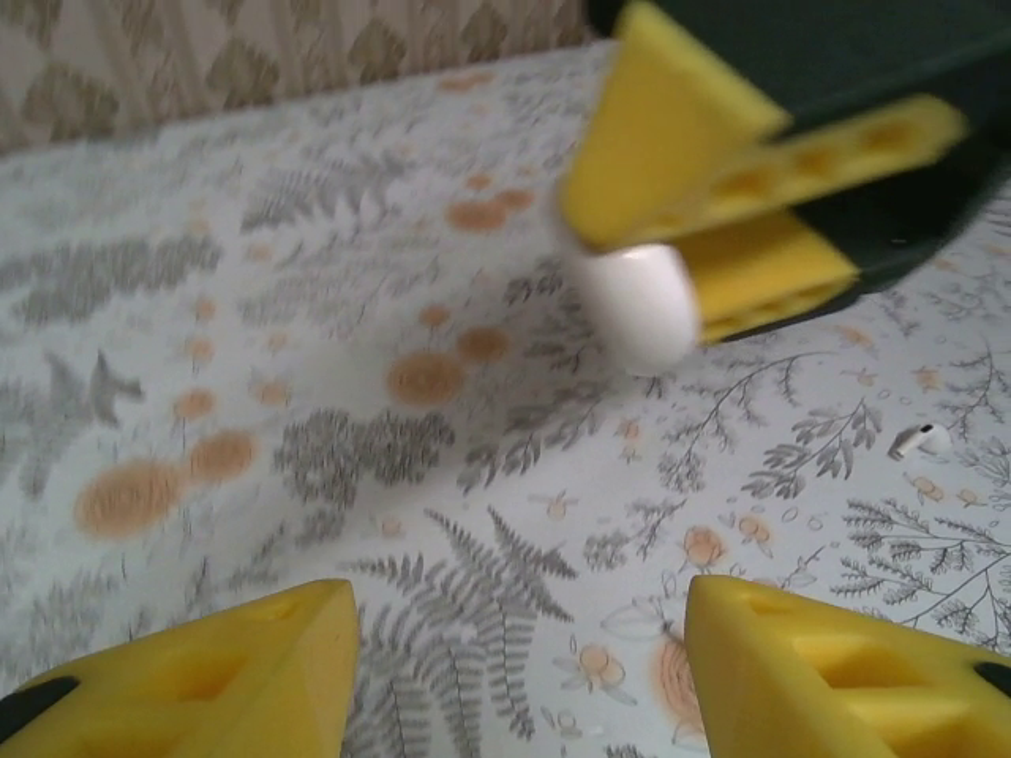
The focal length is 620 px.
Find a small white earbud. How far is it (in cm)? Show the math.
Pixel: (928, 438)
Opposite edges: (893, 444), (950, 437)
Span in the image = √((950 − 893)² + (444 − 437)²) = 57 px
True span ≈ 2.9 cm
Distance from the camera = focal length × true span / span in the image = 620 × 2.9 / 57 = 31.5 cm
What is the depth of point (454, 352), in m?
0.348
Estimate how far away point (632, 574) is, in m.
0.258
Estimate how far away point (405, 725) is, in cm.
21.1
